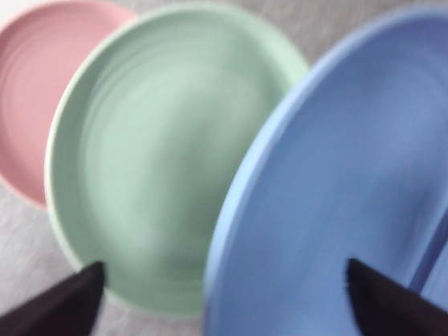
1. What left/right and up/down correction puts the blue plate @ (347,186) dead ahead of the jaws?
A) 5.1 centimeters right; 1.5 centimeters up
B) 5.1 centimeters left; 1.5 centimeters up
A
2. What's the forward offset of the green plate @ (155,170) from the fingertips along the tool axis?
A) 26.0 centimeters
B) 38.8 centimeters
C) 11.7 centimeters
D) 17.4 centimeters
C
3. How far does the arm still need to advance before the fingertips are even with the blue plate @ (347,186)?
A) 2.1 centimeters
B) 1.1 centimeters
C) 4.0 centimeters
D) 0.6 centimeters
C
4. left/right distance from the fingertips to the green plate @ (155,170)
A) 4.5 centimeters left
B) 4.5 centimeters right
A
